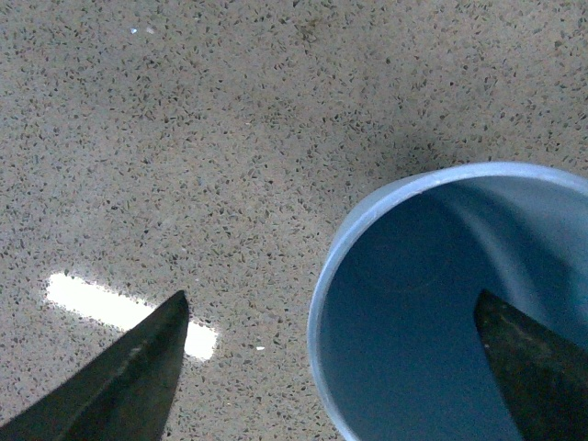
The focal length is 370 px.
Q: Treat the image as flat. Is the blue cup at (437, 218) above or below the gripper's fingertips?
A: In the image, the blue cup at (437, 218) is above the gripper's fingertips.
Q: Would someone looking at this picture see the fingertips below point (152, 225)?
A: Yep.
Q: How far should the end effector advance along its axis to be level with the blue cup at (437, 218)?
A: Close to 0.078 m.
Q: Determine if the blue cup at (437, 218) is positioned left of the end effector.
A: Nope
